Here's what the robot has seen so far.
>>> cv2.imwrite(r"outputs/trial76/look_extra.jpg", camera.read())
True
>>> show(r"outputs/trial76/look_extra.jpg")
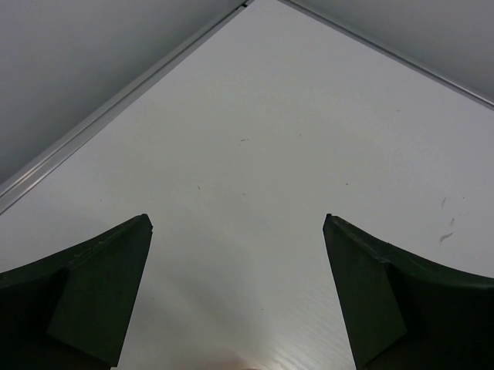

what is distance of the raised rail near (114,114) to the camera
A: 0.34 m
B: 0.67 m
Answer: A
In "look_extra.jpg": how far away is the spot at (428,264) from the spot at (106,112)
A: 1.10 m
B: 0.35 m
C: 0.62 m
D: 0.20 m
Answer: B
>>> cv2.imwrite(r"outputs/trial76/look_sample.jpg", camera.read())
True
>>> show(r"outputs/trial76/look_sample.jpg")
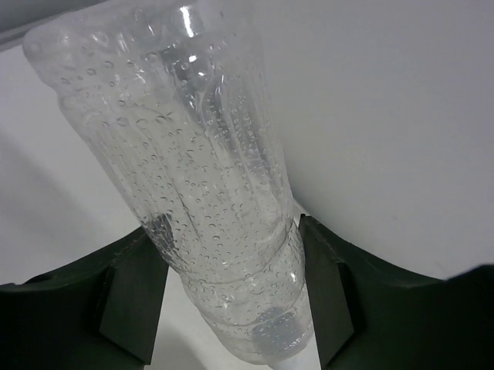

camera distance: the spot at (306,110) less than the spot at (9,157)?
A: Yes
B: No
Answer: B
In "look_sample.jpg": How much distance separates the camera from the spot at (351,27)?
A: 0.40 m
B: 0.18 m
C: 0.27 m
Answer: A
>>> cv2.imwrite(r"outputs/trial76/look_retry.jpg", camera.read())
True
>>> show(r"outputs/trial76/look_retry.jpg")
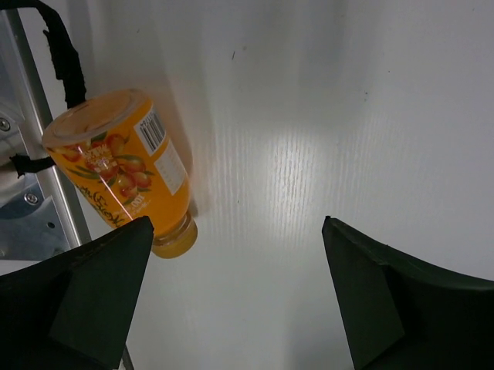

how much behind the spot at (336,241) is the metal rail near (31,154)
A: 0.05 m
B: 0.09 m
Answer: B
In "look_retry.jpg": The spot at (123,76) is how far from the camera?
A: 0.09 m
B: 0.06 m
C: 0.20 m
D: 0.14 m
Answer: C
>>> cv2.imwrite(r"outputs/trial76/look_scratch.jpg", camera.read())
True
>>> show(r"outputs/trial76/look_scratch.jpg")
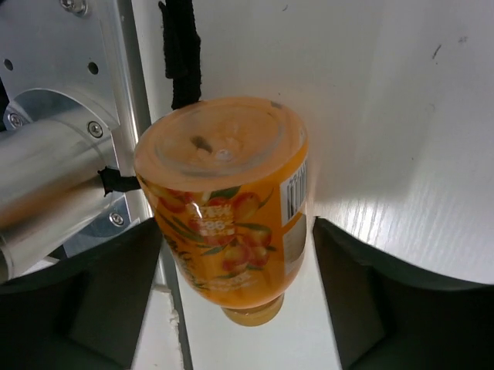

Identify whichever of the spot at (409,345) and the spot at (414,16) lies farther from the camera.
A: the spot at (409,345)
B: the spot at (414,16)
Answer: B
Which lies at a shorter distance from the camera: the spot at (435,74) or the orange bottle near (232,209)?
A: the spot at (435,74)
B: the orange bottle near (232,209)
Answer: B
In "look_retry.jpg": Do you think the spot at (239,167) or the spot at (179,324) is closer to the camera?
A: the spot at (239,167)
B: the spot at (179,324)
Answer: A
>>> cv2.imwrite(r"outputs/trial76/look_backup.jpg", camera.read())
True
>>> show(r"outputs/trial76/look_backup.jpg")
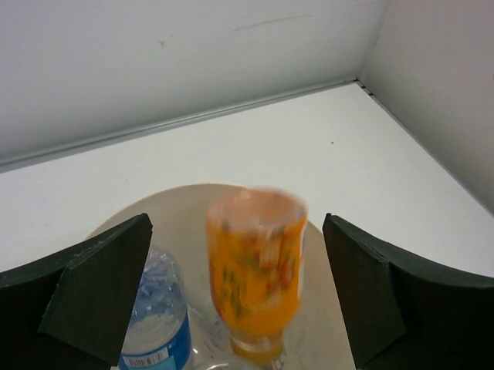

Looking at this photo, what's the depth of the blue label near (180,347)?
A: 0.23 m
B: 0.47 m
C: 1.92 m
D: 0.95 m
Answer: A
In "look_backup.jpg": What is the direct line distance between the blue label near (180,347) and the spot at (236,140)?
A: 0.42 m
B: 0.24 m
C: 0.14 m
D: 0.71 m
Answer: A
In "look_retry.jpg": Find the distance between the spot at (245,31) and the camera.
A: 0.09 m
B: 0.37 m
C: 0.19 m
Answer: C
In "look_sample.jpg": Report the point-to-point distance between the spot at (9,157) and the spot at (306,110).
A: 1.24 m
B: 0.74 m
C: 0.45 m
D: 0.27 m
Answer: C
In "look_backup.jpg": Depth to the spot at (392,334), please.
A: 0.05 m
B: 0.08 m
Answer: B
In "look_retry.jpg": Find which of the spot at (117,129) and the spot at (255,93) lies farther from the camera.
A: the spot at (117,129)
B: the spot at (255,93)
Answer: B
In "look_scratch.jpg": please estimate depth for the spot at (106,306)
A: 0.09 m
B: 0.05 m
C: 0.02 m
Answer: A
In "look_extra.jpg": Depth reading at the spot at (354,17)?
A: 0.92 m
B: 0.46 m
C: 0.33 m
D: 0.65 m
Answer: B
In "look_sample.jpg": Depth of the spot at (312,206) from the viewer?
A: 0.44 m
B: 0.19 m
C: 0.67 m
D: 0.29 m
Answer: C
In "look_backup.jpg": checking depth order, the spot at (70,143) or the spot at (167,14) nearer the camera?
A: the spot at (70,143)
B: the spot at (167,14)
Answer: B
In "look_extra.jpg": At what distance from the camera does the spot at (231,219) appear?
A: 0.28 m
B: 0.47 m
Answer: A
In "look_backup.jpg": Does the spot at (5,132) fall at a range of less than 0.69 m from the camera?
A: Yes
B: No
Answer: A
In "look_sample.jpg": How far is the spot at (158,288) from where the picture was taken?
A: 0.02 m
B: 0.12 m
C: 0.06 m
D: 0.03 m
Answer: B
